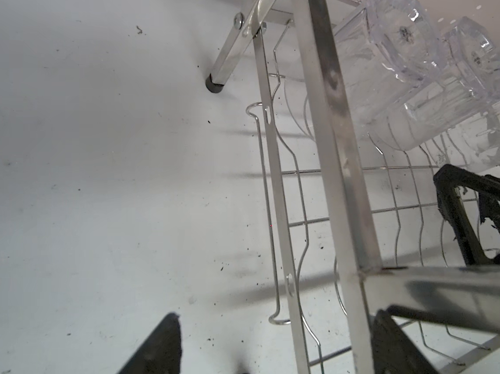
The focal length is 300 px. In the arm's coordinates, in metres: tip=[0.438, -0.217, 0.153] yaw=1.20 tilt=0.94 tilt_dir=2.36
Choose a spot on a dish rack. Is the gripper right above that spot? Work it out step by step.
Dish rack: at (370, 219)
Going straight down, the gripper lands at: (175, 300)
Gap right in the image ~ 0.040 m
Gap up in the image ~ 0.034 m
Image right, in the arm's axes = (cos(yaw), sin(yaw)) = (cos(1.20), sin(1.20)) = (0.362, 0.932)
Image up, in the arm's axes = (-sin(yaw), cos(yaw)) = (-0.932, 0.362)
Move = gap right * image right + gap up * image up = 0.040 * (0.362, 0.932) + 0.034 * (-0.932, 0.362) = (-0.017, 0.050) m
Target = tip + move = (0.438, -0.217) + (-0.017, 0.050) = (0.421, -0.167) m
Distance to move = sqrt((-0.017)**2 + 0.050**2) = 0.053 m
Lined up (within 0.02 m)? 0.053 >= 0.02, so no
